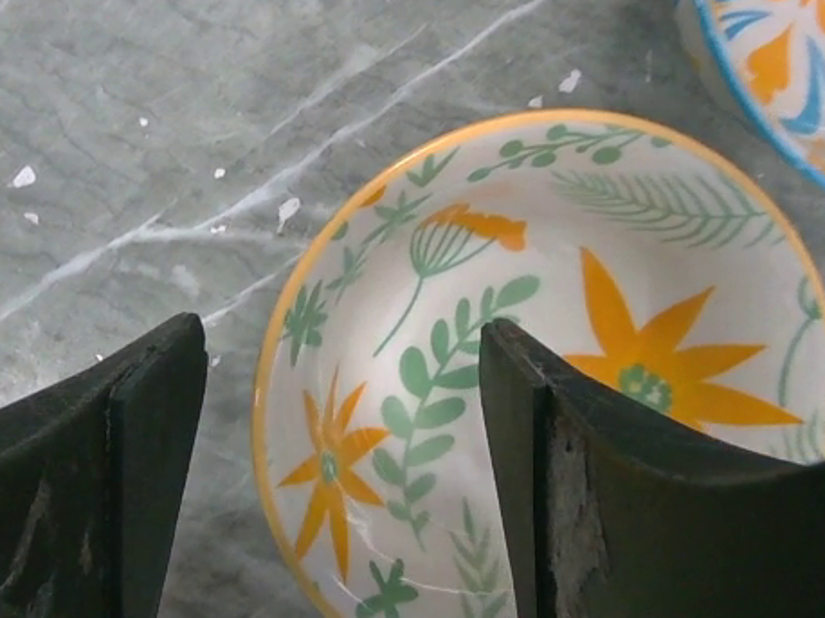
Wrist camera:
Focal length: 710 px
1. In which lateral direction, left or right, does the cream floral bowl seen at <593, 227> sit relative to the gripper?
right
2. Quick check: fingertips to the cream floral bowl seen at <593, 227>, along the approach axis, how far? I need it in cm. Digits only.
3.0
